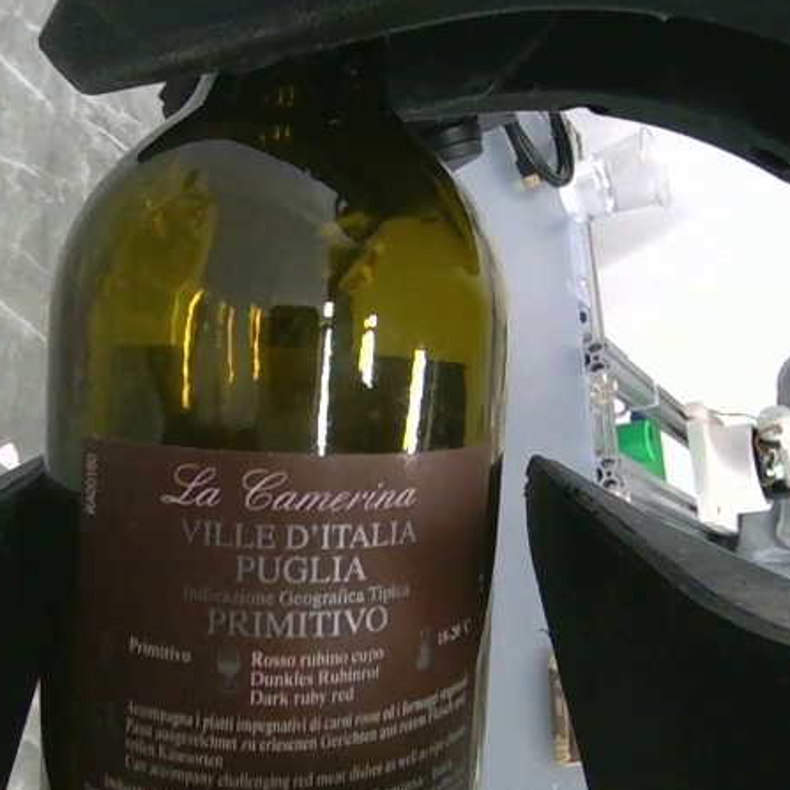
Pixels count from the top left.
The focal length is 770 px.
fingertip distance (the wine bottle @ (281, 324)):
6.1 cm.
